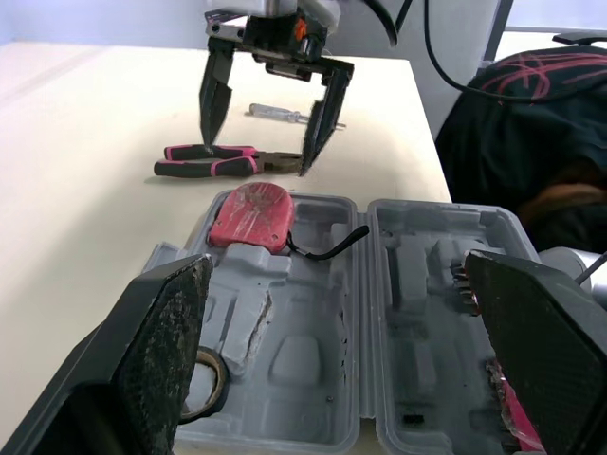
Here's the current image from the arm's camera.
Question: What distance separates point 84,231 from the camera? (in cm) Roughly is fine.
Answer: 30 cm

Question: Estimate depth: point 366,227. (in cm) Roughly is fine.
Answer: 27 cm

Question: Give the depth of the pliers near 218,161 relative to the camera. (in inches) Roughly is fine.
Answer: 14 in

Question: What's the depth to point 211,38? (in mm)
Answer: 244 mm

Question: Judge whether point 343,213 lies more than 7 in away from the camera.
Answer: yes

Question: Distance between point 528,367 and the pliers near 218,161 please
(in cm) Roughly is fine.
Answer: 33 cm

